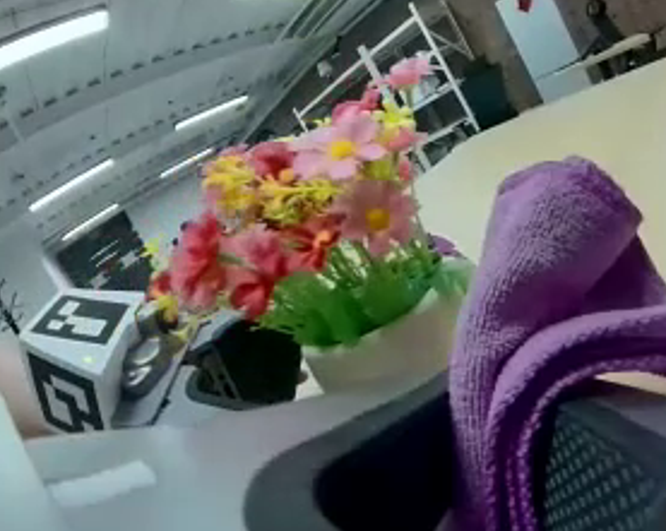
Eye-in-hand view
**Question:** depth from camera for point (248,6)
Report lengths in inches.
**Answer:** 149.6in from the camera.

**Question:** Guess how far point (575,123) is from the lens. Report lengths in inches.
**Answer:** Approximately 21.6in.

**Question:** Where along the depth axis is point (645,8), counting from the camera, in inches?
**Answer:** I'd estimate 77.5in.

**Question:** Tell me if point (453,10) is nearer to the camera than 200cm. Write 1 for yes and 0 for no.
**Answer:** 0

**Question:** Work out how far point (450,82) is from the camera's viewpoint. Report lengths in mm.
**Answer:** 3540mm.

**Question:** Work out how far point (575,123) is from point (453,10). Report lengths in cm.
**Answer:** About 427.0cm apart.

